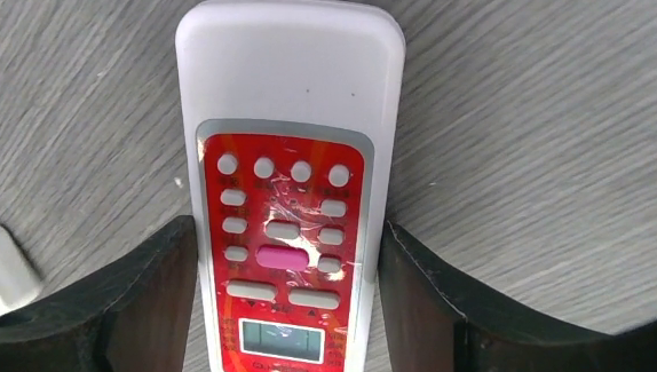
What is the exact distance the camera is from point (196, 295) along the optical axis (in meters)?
0.187

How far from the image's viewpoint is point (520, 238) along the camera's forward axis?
5.64 inches

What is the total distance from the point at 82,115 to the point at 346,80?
0.096m

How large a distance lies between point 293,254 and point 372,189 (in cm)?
3.0

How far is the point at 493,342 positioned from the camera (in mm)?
64

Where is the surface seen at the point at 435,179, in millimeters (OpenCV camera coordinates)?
(30, -2, 140)

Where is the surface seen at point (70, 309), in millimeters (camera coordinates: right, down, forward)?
(-42, 20, 78)

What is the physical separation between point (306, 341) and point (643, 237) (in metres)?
0.099

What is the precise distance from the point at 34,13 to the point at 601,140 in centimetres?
16.1

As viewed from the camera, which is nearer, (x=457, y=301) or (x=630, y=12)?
(x=457, y=301)

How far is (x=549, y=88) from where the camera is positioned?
121mm

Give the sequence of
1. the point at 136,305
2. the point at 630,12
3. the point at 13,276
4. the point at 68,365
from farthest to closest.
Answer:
1. the point at 13,276
2. the point at 630,12
3. the point at 136,305
4. the point at 68,365

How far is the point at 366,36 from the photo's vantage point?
107 millimetres

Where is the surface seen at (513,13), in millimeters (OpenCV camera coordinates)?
(42, -39, 114)

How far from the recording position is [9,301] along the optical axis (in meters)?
0.188

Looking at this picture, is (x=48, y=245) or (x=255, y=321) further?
(x=48, y=245)

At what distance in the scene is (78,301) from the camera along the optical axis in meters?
0.083

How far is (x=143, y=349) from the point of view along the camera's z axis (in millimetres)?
92

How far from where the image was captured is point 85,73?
5.87 inches

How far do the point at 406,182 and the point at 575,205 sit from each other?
1.74 inches

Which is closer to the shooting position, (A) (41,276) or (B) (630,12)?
(B) (630,12)

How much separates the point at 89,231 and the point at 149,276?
10.4 centimetres

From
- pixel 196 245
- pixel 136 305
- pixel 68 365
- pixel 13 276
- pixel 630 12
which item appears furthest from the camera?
pixel 13 276
